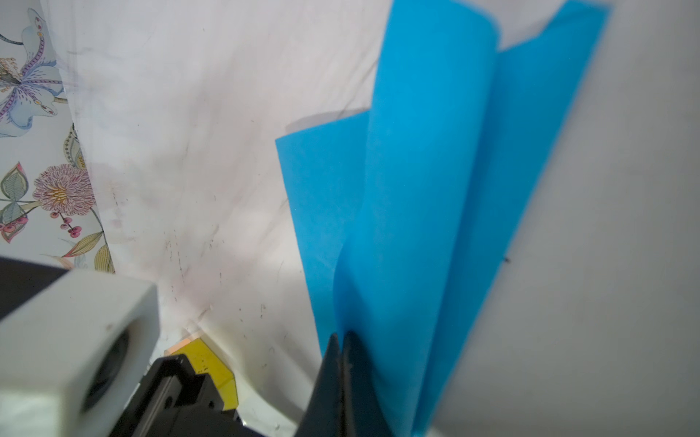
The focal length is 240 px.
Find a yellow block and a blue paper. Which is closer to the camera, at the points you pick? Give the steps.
Yellow block: at (205, 361), depth: about 19.2 cm
Blue paper: at (373, 144), depth: about 7.1 cm
Compare the depths: 7.1 < 19.2
Closer: blue paper
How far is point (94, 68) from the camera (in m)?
0.262
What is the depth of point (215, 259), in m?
0.160
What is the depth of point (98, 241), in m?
0.492
